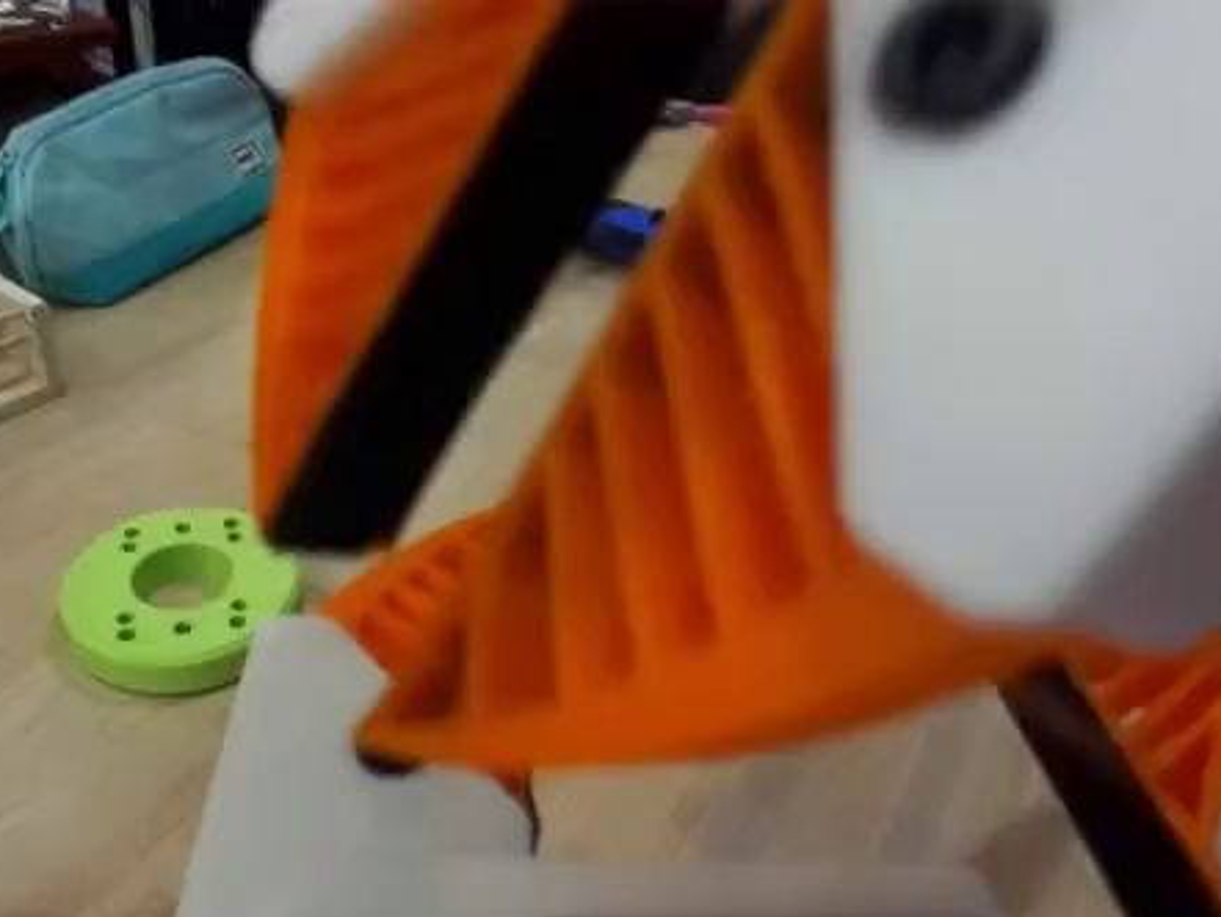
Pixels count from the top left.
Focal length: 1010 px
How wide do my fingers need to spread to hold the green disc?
8.6 centimetres
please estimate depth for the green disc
40.1 centimetres
